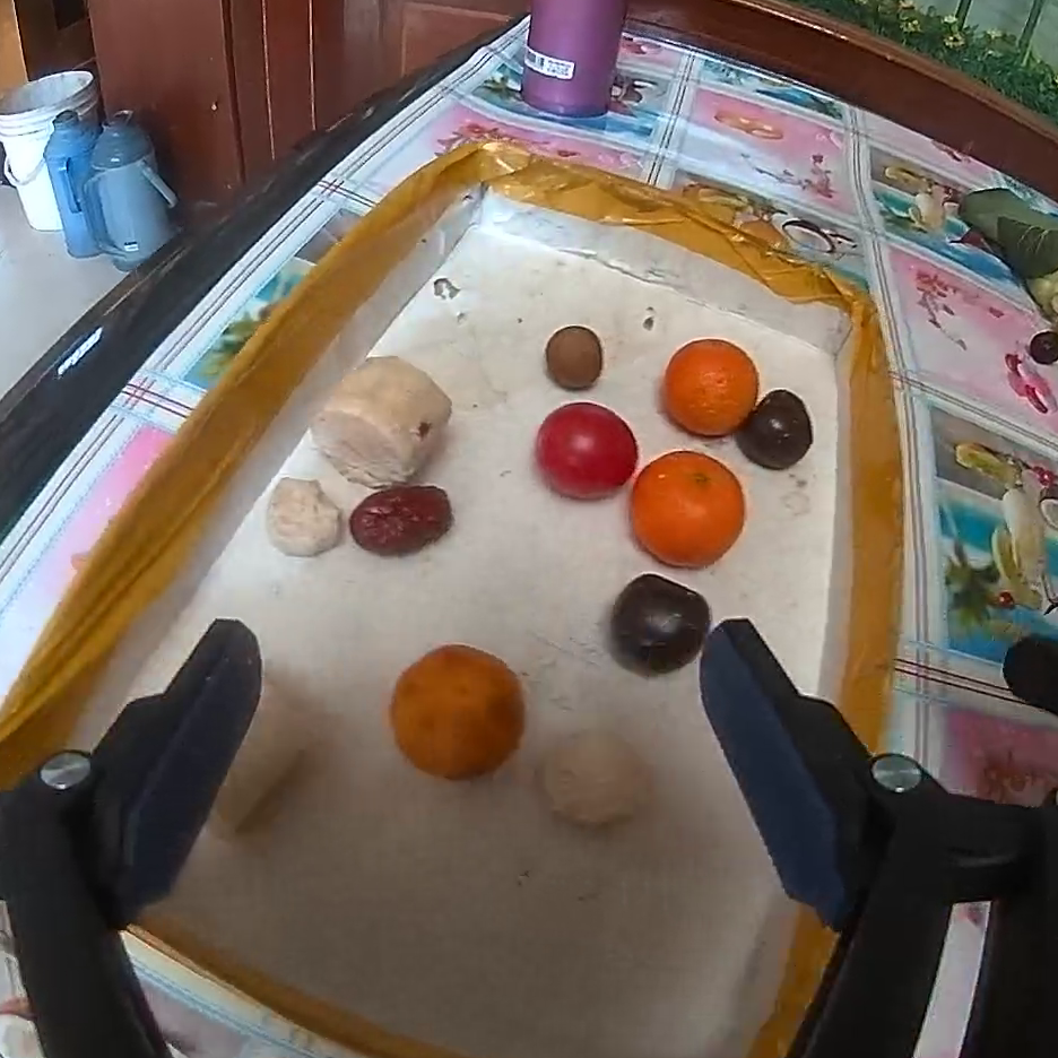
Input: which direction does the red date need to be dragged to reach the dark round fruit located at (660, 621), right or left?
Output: Right.
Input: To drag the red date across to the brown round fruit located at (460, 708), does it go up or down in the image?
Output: Down.
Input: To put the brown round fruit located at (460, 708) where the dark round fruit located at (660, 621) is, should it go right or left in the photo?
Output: Right.
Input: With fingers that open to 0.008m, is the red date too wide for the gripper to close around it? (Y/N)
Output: Y.
